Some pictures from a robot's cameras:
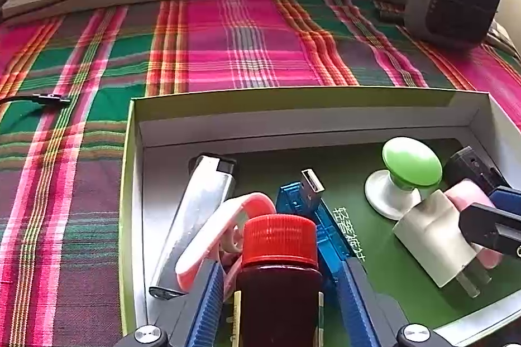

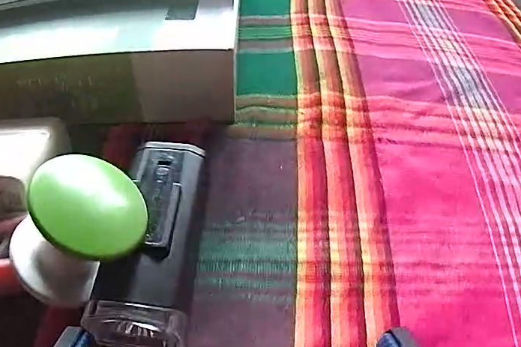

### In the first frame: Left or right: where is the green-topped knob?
right

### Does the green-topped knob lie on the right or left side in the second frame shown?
left

